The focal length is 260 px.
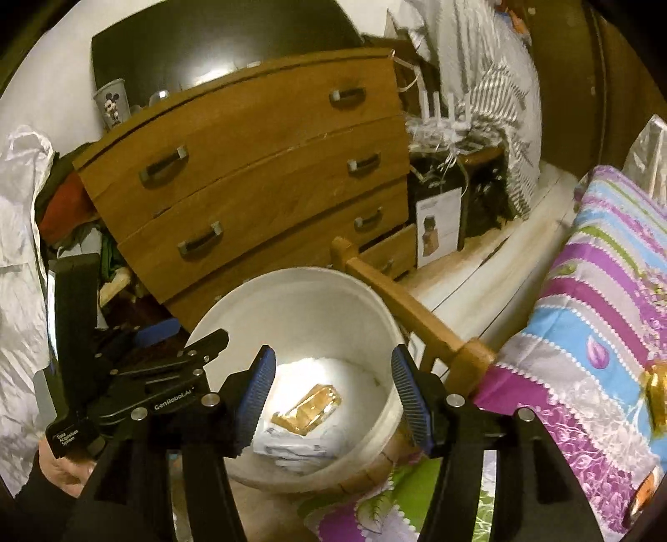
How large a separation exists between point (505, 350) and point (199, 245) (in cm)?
56.2

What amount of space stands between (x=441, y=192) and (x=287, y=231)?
0.56 metres

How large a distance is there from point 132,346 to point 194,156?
15.40 inches

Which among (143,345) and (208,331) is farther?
(208,331)

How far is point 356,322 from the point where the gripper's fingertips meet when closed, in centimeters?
19.3

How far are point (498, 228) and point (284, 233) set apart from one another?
41.86 inches

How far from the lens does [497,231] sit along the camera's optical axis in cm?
106.3

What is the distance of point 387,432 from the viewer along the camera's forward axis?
0.18 m

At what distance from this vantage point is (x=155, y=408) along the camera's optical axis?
0.350 ft

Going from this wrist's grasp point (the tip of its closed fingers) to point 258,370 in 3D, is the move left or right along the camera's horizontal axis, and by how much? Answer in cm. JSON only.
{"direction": "left", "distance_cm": 3.2}

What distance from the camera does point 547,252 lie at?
2.972 feet

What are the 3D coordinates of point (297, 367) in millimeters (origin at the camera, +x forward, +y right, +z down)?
(420, -62, 141)

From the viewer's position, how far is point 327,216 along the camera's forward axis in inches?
25.98

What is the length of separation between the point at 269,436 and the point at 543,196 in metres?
1.90

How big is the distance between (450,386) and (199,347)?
9.21 inches

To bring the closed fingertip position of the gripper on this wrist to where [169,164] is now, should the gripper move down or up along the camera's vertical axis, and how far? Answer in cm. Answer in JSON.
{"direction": "up", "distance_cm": 26.4}

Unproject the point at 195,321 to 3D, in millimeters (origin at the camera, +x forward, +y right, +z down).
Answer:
(600, -360, 96)

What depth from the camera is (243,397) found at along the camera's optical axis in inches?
3.14

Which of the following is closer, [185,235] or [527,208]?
[185,235]

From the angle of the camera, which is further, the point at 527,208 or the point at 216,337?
the point at 527,208

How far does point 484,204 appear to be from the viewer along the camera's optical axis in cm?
92.9

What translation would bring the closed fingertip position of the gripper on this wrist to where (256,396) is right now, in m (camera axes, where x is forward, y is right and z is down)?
(-0.040, -0.031, 0.007)

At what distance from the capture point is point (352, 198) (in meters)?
0.67

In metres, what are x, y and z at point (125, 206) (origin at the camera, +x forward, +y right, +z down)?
(0.363, -0.407, -0.154)

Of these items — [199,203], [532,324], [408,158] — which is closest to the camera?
[532,324]

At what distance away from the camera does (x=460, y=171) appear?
0.77 m

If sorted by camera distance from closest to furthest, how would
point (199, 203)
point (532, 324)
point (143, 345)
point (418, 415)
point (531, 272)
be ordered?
point (418, 415)
point (143, 345)
point (532, 324)
point (199, 203)
point (531, 272)
